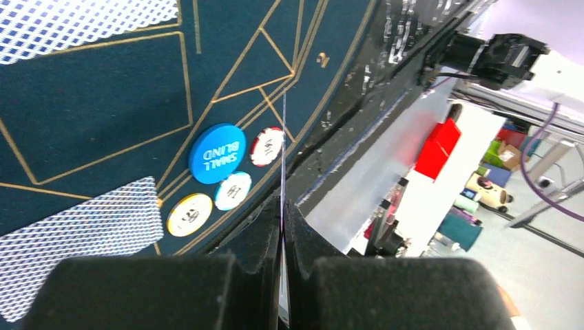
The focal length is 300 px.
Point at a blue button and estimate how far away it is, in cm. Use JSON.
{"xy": [217, 151], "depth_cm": 22.3}
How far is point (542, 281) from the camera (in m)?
2.396
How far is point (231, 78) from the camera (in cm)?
20.4
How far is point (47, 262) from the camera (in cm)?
16.8
